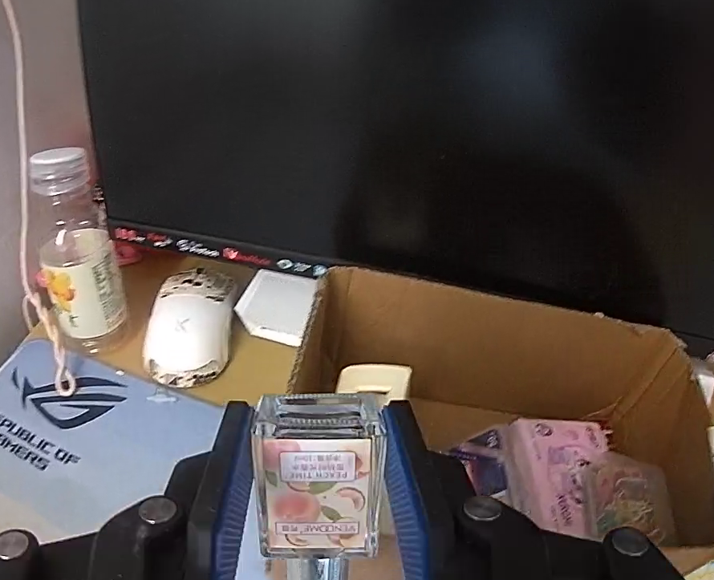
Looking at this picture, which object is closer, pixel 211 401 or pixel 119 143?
pixel 119 143

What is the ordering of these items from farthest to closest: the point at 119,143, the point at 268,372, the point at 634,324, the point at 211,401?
1. the point at 268,372
2. the point at 211,401
3. the point at 634,324
4. the point at 119,143

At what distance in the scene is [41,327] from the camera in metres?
0.345

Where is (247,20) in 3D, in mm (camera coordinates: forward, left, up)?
(202, 49, 126)

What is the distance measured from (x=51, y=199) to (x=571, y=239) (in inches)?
12.53

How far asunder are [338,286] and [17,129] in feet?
0.920

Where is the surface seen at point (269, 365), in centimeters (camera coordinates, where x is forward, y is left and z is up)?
(35.8, 6.4, -5.6)

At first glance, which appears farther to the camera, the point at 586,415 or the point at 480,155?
the point at 586,415

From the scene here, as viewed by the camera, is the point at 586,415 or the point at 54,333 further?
the point at 586,415

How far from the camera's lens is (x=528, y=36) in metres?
0.191

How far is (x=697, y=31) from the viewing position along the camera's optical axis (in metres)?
0.168

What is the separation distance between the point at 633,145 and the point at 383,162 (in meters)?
0.131

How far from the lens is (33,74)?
29.7 centimetres

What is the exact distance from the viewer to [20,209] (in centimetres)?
33.3

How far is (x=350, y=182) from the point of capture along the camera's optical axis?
25.5 centimetres

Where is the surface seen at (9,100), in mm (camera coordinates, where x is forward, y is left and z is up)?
(284, 258, 144)

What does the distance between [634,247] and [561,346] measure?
79 millimetres

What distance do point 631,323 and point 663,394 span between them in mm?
54

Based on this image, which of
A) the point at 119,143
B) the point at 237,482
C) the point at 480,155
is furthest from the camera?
the point at 119,143

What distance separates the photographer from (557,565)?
2.78 inches

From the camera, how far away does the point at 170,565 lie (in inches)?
2.68

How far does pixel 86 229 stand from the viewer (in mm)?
293

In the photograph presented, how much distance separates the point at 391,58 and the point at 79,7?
0.166 metres
